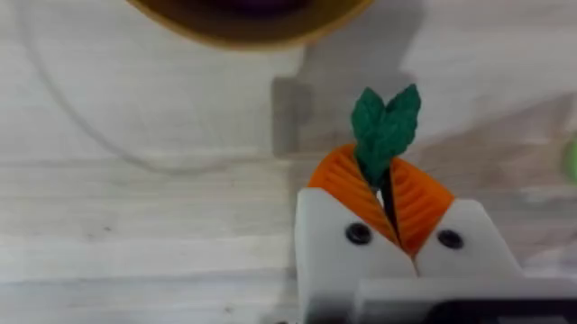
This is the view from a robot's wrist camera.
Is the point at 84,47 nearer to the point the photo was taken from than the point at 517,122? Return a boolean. true
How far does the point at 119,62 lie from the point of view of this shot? 9.5 inches
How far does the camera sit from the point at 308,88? 10.0 inches
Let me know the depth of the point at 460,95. 10.2 inches
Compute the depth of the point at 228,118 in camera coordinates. 10.3 inches
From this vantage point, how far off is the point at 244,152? 10.9 inches
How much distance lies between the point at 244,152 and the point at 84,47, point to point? 5.5 inches
